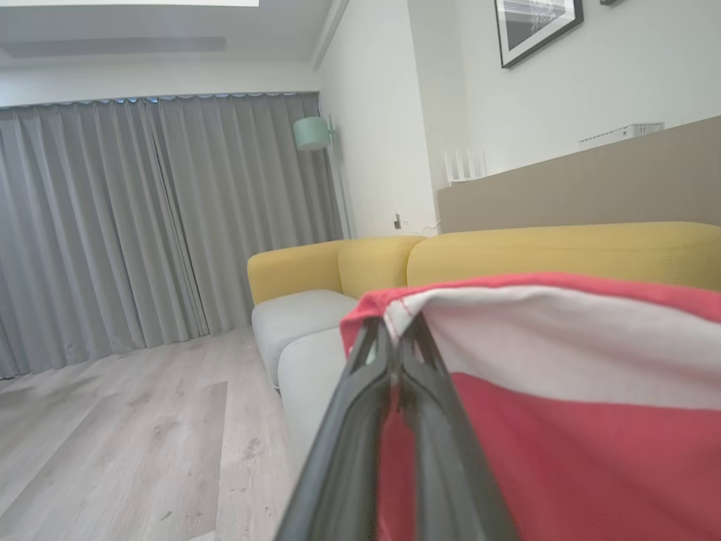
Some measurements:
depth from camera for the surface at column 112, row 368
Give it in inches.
110.9

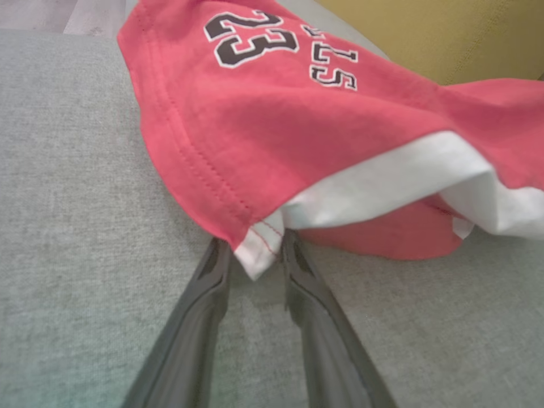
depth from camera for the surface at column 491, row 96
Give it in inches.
6.5

